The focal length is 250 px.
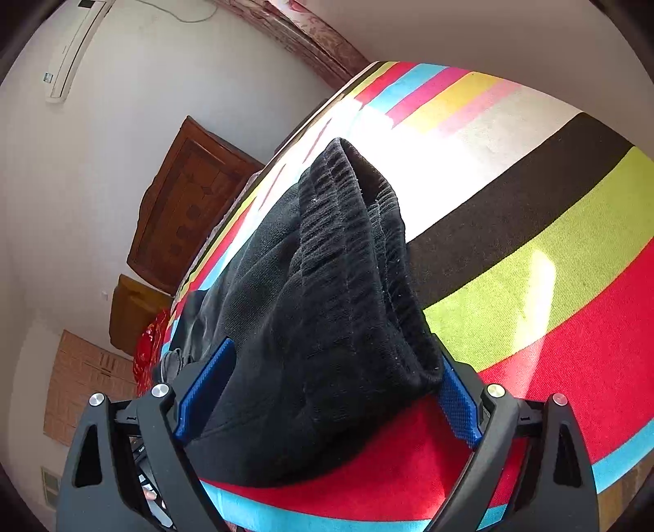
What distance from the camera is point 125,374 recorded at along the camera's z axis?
2.854 metres

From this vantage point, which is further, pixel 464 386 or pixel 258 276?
pixel 258 276

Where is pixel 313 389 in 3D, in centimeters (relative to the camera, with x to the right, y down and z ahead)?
(-0.6, 4.9, 9.8)

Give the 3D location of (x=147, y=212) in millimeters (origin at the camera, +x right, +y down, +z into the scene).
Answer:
(-1346, -453, 1499)

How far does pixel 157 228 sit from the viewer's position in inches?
62.71

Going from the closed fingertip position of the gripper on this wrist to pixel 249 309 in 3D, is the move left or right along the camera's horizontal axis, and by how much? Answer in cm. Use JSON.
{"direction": "left", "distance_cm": 5.8}

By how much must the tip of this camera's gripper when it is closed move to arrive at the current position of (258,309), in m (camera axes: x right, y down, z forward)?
(-0.049, -0.011, 0.041)

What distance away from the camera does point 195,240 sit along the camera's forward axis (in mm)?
1702

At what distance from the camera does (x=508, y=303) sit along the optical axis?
92mm

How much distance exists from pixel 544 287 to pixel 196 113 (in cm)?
171.9

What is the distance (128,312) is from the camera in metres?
2.125

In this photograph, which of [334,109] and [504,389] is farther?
[334,109]

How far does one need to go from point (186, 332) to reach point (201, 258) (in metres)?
0.274

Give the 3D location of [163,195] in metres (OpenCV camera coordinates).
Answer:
(-1.144, -0.539, 1.433)

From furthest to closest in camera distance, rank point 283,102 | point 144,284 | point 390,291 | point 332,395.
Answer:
point 144,284 > point 283,102 > point 390,291 > point 332,395

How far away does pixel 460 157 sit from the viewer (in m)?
0.140

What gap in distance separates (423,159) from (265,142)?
4.968 feet

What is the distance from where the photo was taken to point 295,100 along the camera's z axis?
1.241 meters

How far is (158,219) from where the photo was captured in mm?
1552

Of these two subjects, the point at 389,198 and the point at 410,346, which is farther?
the point at 389,198

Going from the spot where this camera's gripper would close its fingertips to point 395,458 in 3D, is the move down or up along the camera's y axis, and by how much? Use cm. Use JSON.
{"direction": "down", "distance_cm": 5.6}

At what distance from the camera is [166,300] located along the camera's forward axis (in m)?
2.225

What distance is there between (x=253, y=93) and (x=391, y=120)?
139.6 cm

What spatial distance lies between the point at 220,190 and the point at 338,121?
4.559 ft

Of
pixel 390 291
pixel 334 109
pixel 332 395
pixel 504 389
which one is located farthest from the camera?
pixel 334 109

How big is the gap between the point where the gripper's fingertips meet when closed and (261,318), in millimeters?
59

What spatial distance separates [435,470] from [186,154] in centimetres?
172.5
